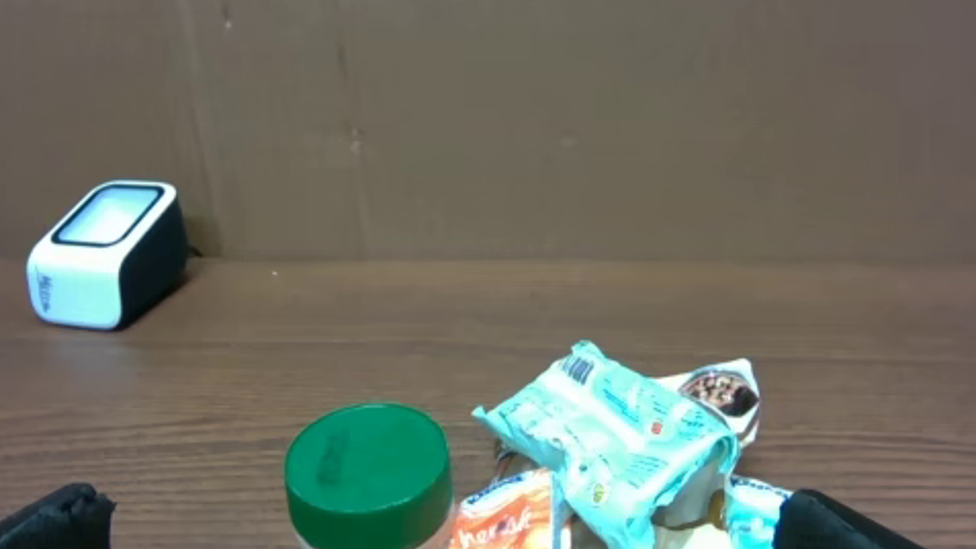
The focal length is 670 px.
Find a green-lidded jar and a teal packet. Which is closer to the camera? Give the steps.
Green-lidded jar: pixel (367, 468), depth ≈ 25.3 cm
Teal packet: pixel (635, 445), depth ≈ 28.7 cm
Comparison: 25.3 < 28.7
Closer: green-lidded jar
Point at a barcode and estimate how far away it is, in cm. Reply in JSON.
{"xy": [575, 365], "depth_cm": 34.1}
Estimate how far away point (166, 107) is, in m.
0.607
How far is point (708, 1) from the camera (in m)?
0.520
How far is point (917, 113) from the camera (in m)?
0.537
